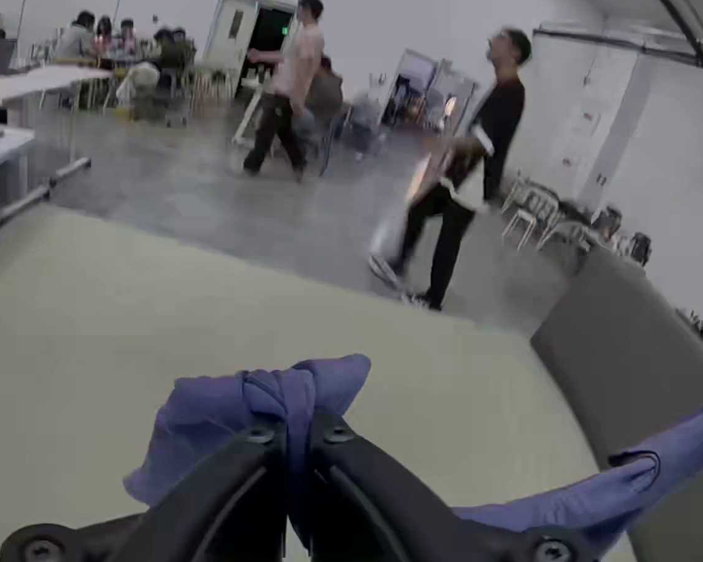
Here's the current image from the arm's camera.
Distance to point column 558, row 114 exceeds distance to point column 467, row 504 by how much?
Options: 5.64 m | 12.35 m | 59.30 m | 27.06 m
5.64 m
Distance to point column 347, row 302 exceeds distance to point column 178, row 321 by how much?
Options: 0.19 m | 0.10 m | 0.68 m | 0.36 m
0.36 m
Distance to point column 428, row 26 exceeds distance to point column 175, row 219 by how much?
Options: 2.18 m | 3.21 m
3.21 m
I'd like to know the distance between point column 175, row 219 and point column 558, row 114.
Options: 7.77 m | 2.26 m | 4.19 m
7.77 m
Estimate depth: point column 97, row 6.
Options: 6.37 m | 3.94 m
3.94 m
